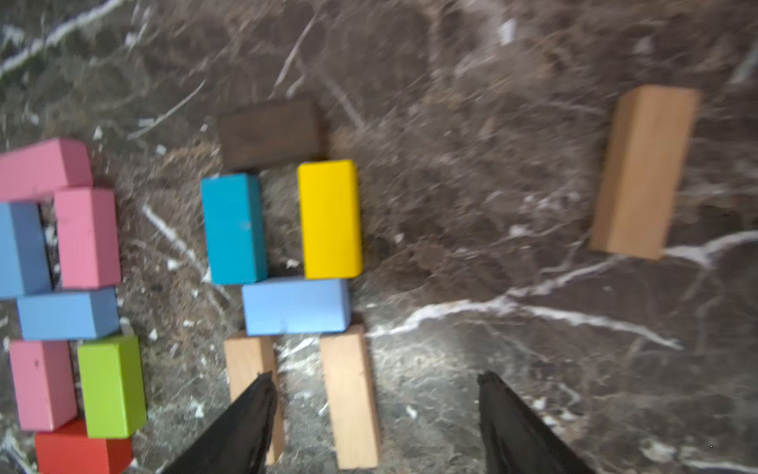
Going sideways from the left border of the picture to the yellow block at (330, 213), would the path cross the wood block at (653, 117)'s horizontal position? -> no
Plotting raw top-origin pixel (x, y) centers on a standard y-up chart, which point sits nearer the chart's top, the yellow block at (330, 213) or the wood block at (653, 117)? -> the yellow block
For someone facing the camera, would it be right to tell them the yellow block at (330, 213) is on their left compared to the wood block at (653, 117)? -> no
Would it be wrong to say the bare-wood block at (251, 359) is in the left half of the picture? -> no
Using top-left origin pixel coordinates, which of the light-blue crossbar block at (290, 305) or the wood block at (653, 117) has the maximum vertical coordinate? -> the light-blue crossbar block
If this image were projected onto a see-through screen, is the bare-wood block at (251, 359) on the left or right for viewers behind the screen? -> right
